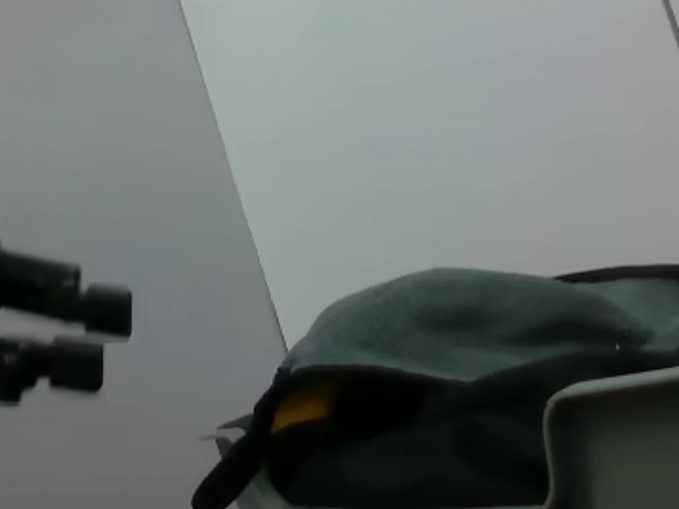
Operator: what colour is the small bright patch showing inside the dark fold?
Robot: yellow-orange
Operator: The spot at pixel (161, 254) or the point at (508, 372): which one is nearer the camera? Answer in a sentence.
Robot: Of the spot at pixel (161, 254) and the point at (508, 372), the shallower in depth is the point at (508, 372).
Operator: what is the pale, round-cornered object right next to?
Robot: the draped fabric
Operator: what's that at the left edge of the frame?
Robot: It looks like a pair of black gripper fingers with blunt, rounded tips.
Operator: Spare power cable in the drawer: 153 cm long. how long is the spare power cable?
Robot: The spare power cable is 153 cm long.
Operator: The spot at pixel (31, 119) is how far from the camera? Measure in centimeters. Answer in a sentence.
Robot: The spot at pixel (31, 119) appears at a camera distance of 78.2cm.
